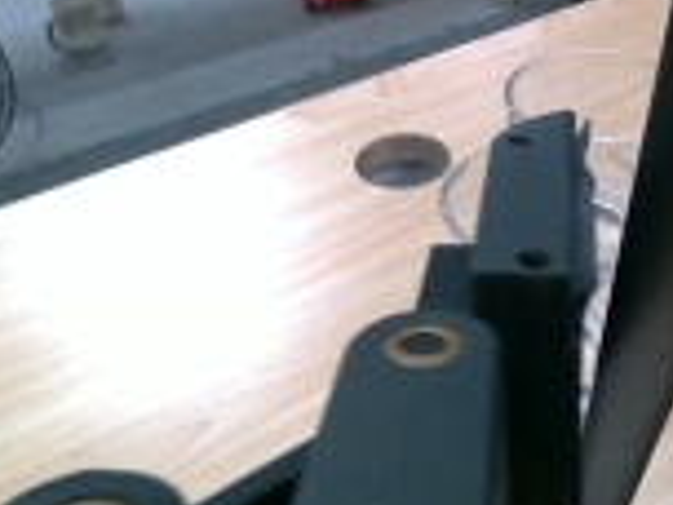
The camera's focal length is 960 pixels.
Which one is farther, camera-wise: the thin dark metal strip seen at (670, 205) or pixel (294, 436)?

Pixel (294, 436), it's more distant.

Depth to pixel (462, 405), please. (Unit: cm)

Looks like 6.4 cm.

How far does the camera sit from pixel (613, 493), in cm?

Looks like 10.0 cm.

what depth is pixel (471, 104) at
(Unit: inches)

21.3 in or so.

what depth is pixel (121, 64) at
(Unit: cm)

About 200.9 cm.

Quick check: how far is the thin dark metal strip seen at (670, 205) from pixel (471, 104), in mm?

About 484 mm, straight-line.

